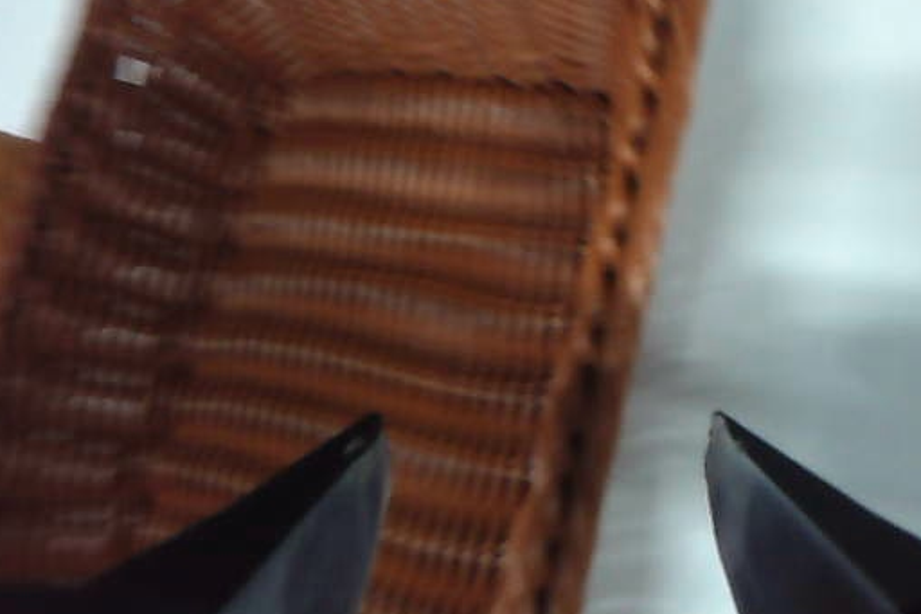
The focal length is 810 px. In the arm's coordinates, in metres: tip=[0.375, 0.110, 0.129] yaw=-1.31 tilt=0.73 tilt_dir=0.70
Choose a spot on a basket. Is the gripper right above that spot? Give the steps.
Basket: pixel (355, 281)
Spot straight below the gripper: (685, 491)
Offset right in the picture ≈ -0.101 m
Offset up in the picture ≈ 0.064 m
Picture right, in the arm's axes = (cos(yaw), sin(yaw)) = (cos(-1.31), sin(-1.31)) = (0.258, -0.966)
Picture up, in the arm's axes = (-sin(yaw), cos(yaw)) = (0.966, 0.258)
Move = offset right * picture right + offset up * picture up = -0.101 * (0.258, -0.966) + 0.064 * (0.966, 0.258) = (0.036, 0.114) m
Target = tip + move = (0.375, 0.110) + (0.036, 0.114) = (0.411, 0.224) m
Length of the move = sqrt(0.036^2 + 0.114^2) = 0.120 m
Lined up (within 0.02 m)? 0.120 >= 0.02, so no
